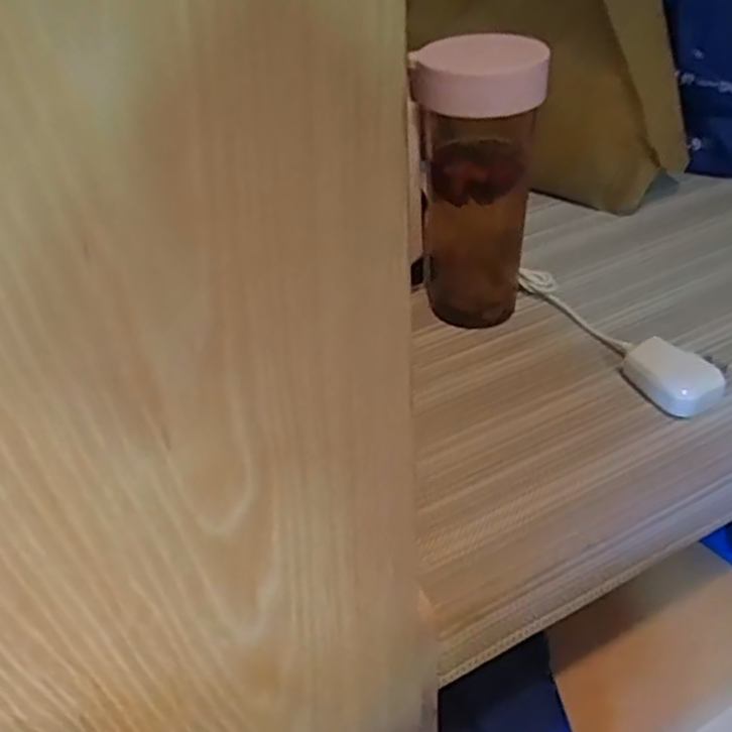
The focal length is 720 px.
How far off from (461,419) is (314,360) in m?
0.277

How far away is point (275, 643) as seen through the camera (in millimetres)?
272

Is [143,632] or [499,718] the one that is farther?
[499,718]

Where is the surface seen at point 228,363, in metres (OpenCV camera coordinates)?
(-0.037, -0.001, 0.193)

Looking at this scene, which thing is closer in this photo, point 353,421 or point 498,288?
point 353,421

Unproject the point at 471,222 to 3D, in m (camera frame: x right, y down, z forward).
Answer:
(0.078, -0.106, 0.530)

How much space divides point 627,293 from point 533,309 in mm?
75

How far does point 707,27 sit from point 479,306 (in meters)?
0.342

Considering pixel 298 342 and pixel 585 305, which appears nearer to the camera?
pixel 298 342

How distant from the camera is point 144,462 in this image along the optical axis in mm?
197

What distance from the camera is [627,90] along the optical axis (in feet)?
2.025

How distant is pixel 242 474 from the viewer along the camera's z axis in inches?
8.54

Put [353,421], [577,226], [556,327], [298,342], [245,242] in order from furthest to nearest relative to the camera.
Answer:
1. [577,226]
2. [556,327]
3. [353,421]
4. [298,342]
5. [245,242]

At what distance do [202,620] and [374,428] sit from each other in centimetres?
8.9

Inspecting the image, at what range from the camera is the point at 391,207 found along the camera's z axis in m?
0.194

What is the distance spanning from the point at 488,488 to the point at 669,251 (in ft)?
0.995

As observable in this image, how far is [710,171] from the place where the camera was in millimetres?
670

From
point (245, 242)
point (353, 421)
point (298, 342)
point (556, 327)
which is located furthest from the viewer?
point (556, 327)

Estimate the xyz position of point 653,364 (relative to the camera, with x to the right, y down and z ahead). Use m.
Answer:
(0.188, -0.001, 0.467)

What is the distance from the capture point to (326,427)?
0.224 metres

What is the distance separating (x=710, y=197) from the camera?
65.9 centimetres

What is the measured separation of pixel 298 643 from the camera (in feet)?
0.919

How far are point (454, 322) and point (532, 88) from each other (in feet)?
0.607
